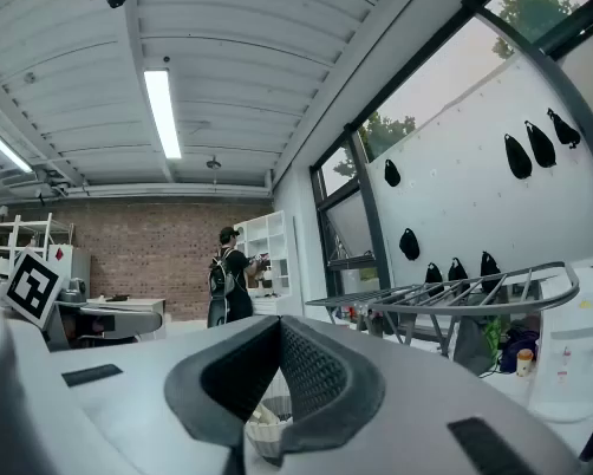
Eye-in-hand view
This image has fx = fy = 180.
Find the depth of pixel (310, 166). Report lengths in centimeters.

approximately 275 centimeters

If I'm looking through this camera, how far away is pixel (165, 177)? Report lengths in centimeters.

approximately 280 centimeters

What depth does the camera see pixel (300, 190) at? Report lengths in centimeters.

approximately 259 centimeters

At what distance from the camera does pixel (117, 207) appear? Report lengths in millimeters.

approximately 2404 millimeters

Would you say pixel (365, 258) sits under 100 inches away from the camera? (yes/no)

yes

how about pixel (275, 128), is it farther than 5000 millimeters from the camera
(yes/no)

no

